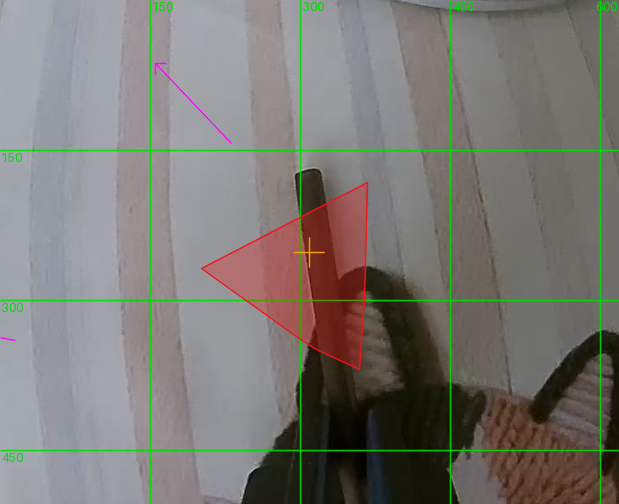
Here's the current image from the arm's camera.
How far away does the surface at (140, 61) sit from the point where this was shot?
I'd estimate 14.7 centimeters.
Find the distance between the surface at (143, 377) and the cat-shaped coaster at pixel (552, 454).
approx 10.5 centimeters
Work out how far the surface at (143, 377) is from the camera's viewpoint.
Maybe 12.8 centimeters.
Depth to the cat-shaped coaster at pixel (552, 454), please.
11.9 centimeters, roughly.
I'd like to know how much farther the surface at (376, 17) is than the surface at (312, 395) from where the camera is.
Just about 2.1 centimeters.
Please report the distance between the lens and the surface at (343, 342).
It's roughly 12.7 centimeters from the lens.
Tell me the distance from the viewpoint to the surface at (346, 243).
13.3 centimeters or so.
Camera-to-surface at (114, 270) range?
About 13.4 centimeters from the camera.
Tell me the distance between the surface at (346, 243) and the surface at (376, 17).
That's roughly 6.8 centimeters.
